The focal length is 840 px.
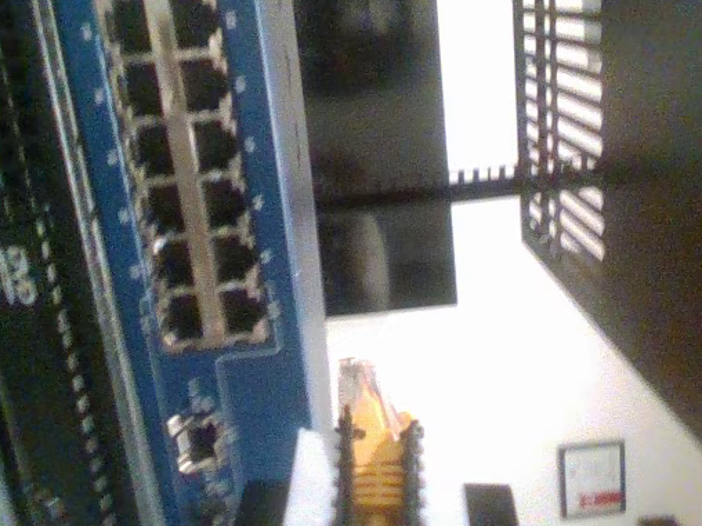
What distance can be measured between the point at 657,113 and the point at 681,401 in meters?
0.127

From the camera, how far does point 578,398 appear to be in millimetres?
4763

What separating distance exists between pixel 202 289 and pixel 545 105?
1.291ft

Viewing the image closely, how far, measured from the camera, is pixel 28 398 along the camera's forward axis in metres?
0.204

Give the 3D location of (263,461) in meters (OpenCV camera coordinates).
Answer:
(-0.023, 0.053, 0.225)

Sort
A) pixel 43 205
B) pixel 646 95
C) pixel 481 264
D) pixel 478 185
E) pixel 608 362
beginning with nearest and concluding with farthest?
pixel 43 205 < pixel 646 95 < pixel 478 185 < pixel 481 264 < pixel 608 362

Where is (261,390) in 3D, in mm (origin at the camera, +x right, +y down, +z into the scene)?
(-23, 33, 219)

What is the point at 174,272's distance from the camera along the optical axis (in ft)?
0.683

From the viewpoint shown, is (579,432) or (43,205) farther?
(579,432)

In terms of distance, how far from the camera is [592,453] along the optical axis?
502.7 cm

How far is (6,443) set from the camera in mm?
208

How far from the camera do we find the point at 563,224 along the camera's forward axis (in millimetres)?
537

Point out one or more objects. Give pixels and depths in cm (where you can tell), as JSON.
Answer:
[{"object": "cable", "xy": [375, 485]}, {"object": "switch", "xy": [212, 147], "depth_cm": 19.9}]

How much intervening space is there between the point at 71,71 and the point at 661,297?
28.2 cm

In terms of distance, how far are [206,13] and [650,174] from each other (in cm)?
25.0

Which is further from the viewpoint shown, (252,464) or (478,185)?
(478,185)

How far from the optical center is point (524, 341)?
14.732 feet

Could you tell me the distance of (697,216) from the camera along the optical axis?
330mm
